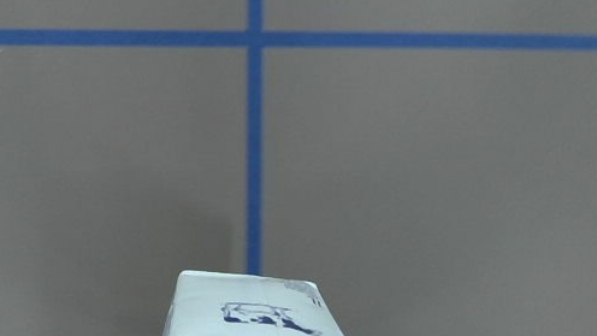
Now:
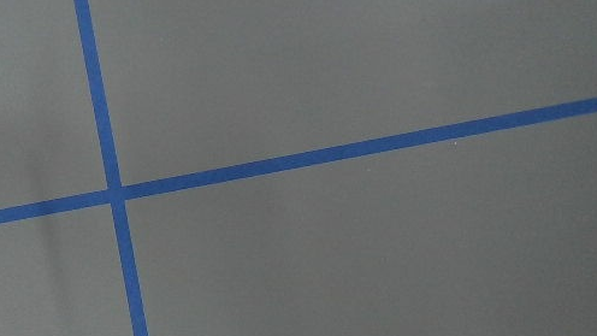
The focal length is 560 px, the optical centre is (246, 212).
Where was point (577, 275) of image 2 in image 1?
[108, 220]
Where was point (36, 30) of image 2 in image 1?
out of view
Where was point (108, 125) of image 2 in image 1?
out of view
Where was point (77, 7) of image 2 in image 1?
out of view
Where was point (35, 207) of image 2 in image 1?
out of view
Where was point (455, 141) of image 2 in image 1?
[0, 50]
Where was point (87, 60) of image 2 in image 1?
out of view
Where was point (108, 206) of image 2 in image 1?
out of view
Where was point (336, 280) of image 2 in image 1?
out of view
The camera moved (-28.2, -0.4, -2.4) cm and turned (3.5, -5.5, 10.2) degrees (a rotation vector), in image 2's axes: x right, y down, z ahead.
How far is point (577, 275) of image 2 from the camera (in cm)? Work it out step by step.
Same point in image 1: (108, 220)
Lens distortion: small
Corrected for the turn = (108, 220) rotated by (-3.5, 5.5, -10.2) degrees = (170, 273)
Shift in x = 170 − 577 = -407 px
Pixels from centre = 170 − 246 = -76 px
Depth = (focal length × move right − pixels from centre × move ahead) / shift = (560 × (-28.2) − (-76) × (-2.4)) / (-407) = (-15792 − 182.4) / (-407) = -15974.4 / (-407) = 39.2 cm
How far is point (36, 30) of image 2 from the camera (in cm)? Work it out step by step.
Same point in image 1: out of view, so can't triangulate
Estimated depth ≈ 40.6 cm
